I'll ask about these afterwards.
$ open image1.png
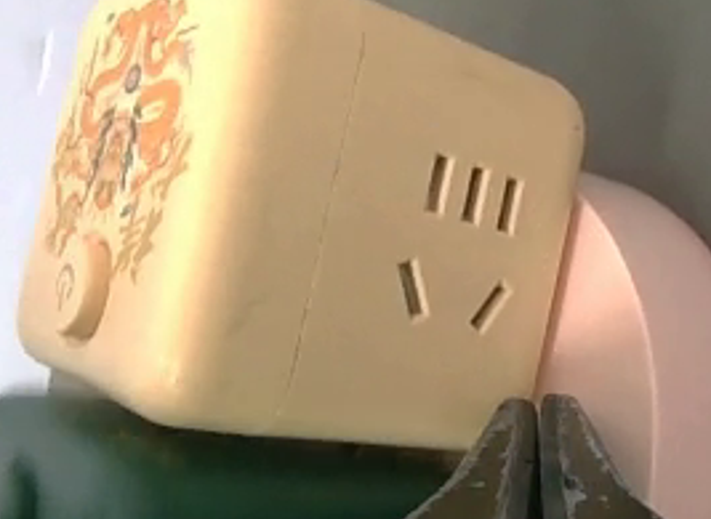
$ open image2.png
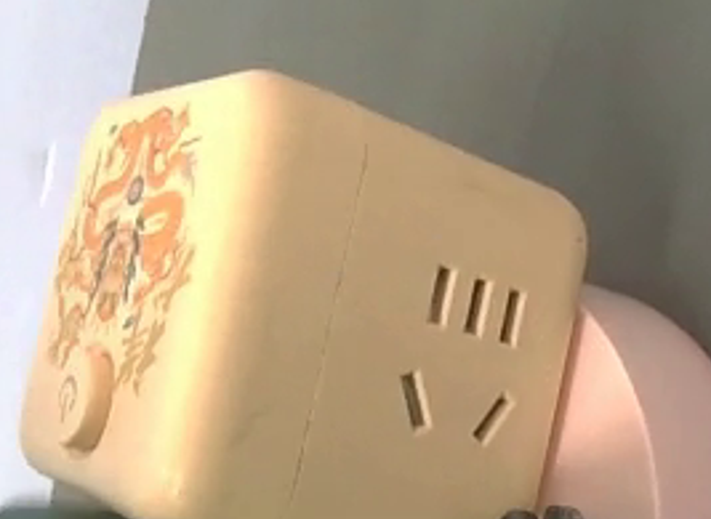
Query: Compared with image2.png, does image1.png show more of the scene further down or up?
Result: down
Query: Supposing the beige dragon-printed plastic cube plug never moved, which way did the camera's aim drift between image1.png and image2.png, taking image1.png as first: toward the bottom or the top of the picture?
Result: the top
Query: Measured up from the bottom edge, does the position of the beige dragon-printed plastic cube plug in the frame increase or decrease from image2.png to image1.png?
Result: increase
